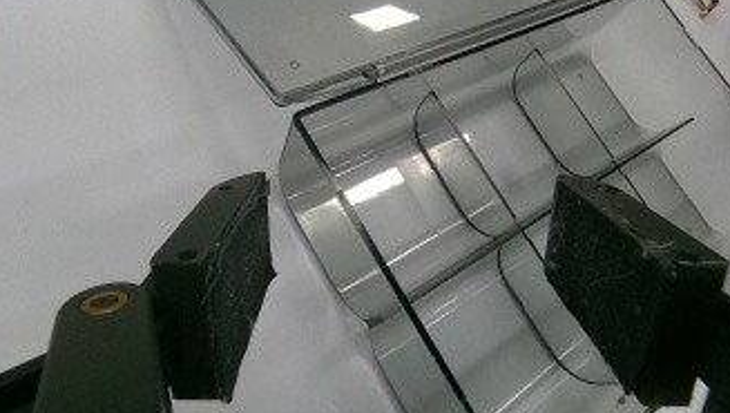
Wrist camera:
Operator: Quick one: depth of the lid at (x=380, y=1)?
[a] 218 mm
[b] 103 mm
[c] 49 mm
Robot: [a] 218 mm
Operator: Quick one: depth of the surface at (x=646, y=155)?
[a] 496 mm
[b] 234 mm
Robot: [b] 234 mm
Operator: Quick one: depth of the surface at (x=628, y=329)?
[a] 24 mm
[b] 77 mm
[c] 43 mm
Robot: [b] 77 mm
Operator: Quick one: depth of the surface at (x=85, y=126)?
[a] 77 mm
[b] 37 mm
[c] 159 mm
Robot: [c] 159 mm
